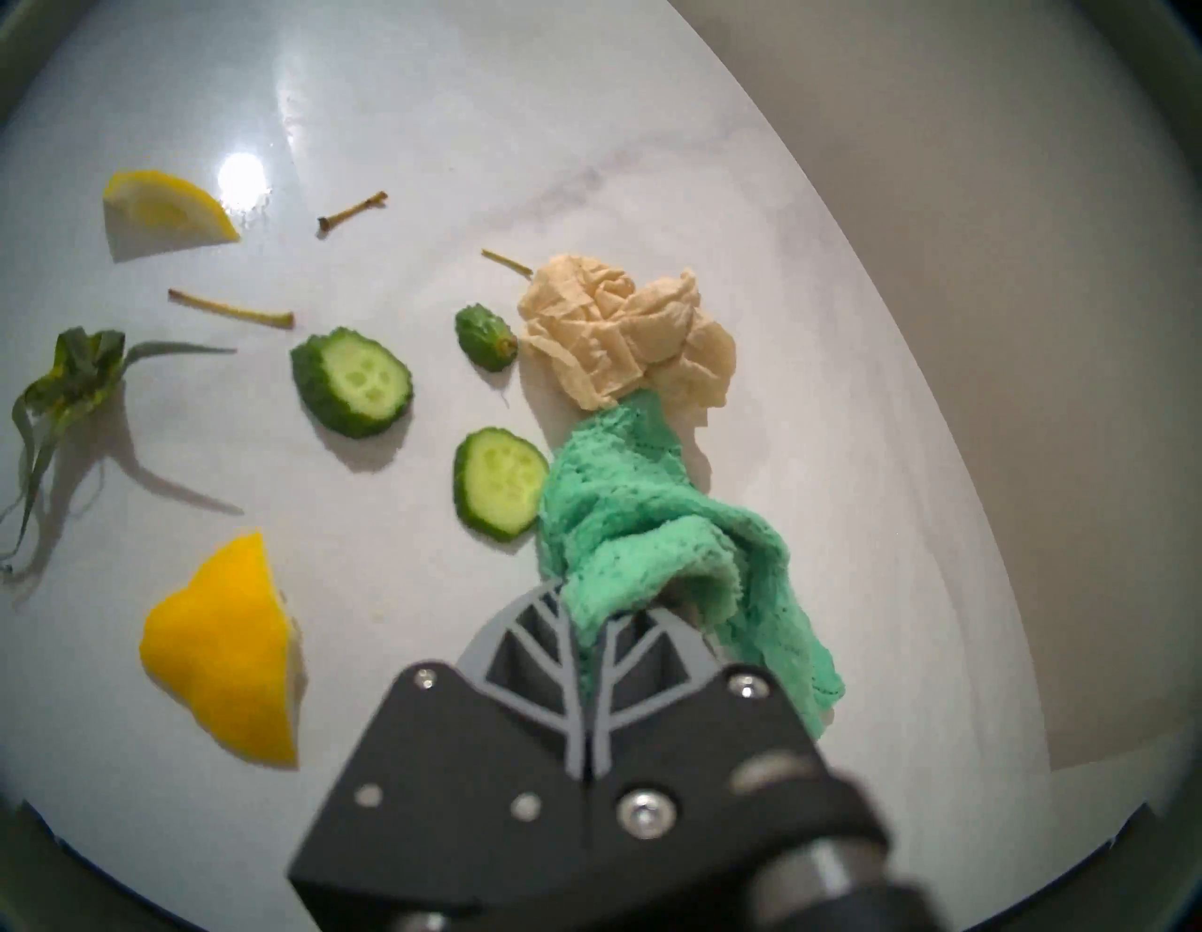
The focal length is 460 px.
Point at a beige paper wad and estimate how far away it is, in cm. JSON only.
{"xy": [624, 339], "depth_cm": 13.9}
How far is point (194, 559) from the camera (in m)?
0.076
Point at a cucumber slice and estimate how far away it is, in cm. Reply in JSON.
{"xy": [500, 482], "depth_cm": 12.1}
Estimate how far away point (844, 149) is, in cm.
71.2
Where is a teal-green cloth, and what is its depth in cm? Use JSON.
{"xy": [644, 521], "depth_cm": 11.4}
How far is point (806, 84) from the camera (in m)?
0.714
